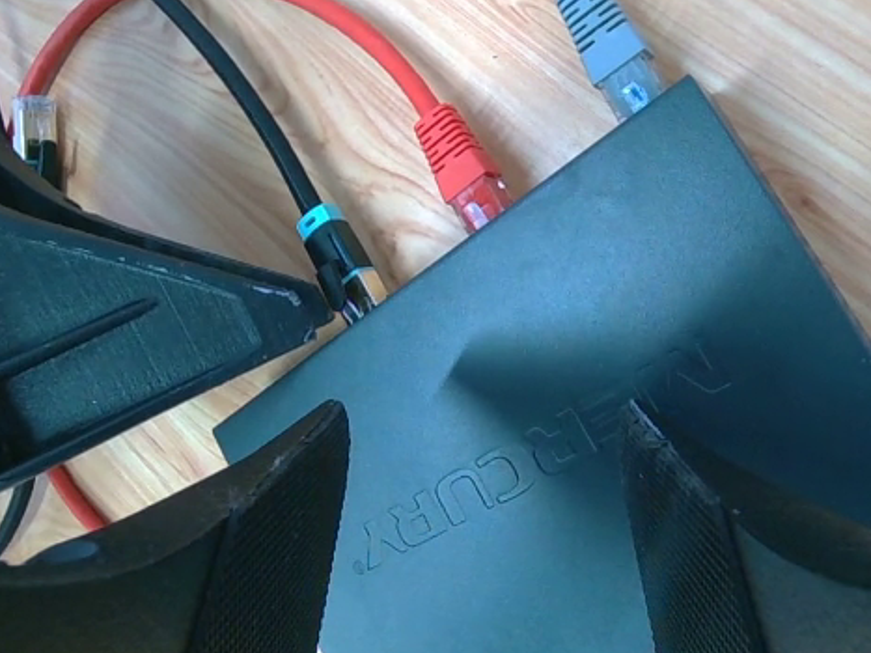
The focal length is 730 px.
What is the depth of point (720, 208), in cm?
13.7
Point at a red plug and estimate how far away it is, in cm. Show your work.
Pixel: (467, 176)
Edge pixels: (437, 182), (483, 151)
Span in the image = √((483 - 437)² + (182 - 151)²) = 55 px
Physical span ≈ 1.3 cm
Depth = focal length · physical span / span in the image = 730 · 1.3 / 55 = 17.3 cm
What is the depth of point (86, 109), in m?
0.251
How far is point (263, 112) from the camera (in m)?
0.200
